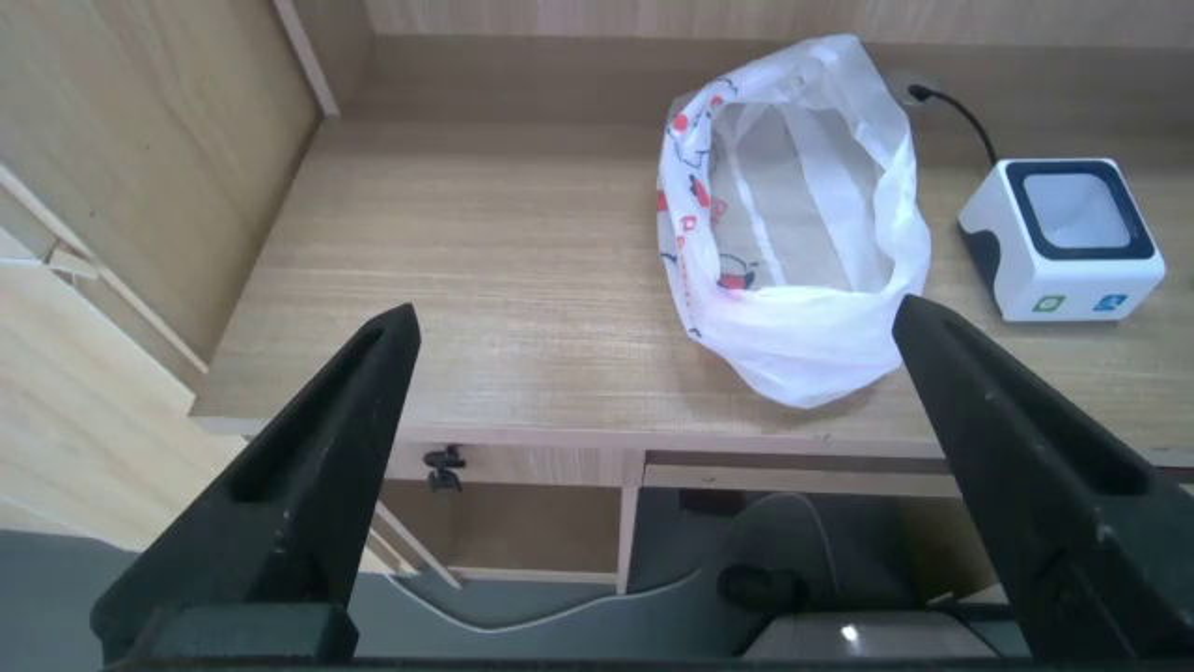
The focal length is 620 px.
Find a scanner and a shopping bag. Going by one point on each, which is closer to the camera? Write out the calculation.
Scanner: pixel (1060, 236), depth ~ 43.7 cm
Shopping bag: pixel (803, 206), depth ~ 52.9 cm
Comparison: 43.7 < 52.9
Closer: scanner
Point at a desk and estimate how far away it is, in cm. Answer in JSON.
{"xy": [467, 280], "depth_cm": 48.6}
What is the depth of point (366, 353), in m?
0.11
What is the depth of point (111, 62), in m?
0.38
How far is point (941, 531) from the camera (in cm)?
96.5
